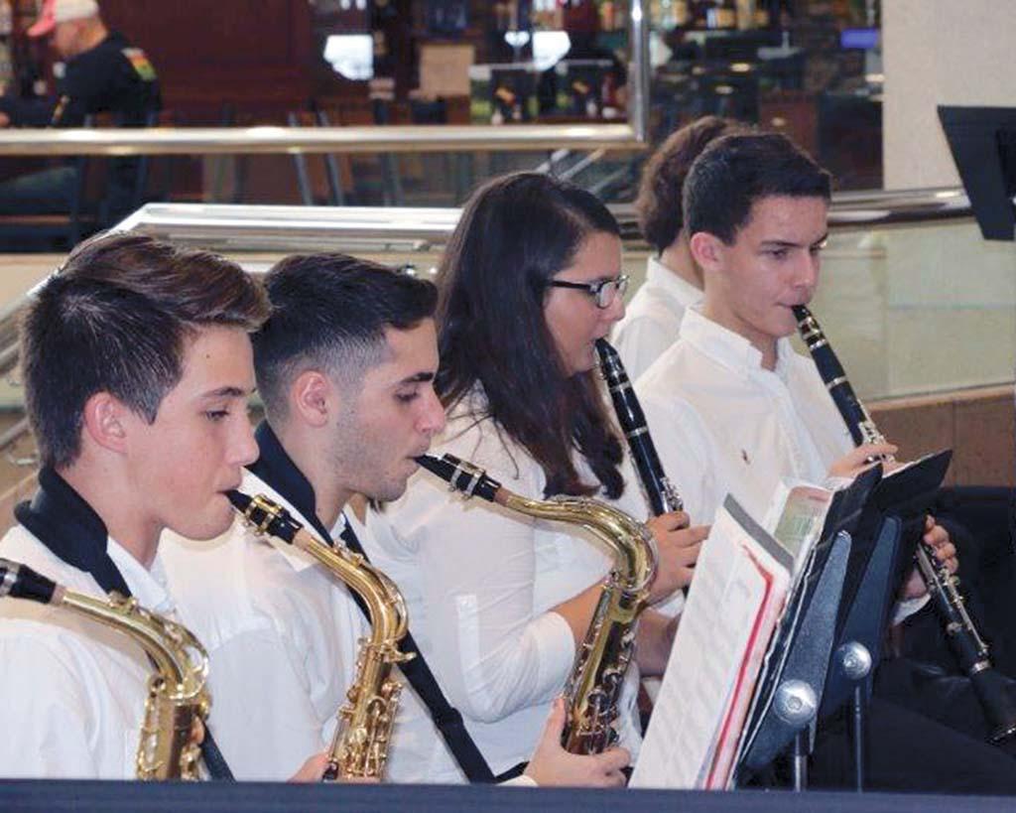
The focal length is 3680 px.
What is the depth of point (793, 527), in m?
3.721
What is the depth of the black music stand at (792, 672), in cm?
388.1
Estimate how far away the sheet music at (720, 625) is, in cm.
338.7
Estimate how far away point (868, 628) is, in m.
4.301
